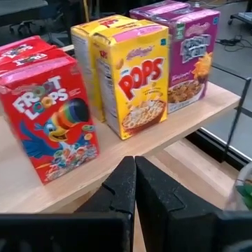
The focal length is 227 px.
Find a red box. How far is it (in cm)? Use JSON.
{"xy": [48, 126], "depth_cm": 21.0}
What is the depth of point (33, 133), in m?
0.21
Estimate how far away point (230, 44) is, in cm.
290.3
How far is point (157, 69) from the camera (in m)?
0.26
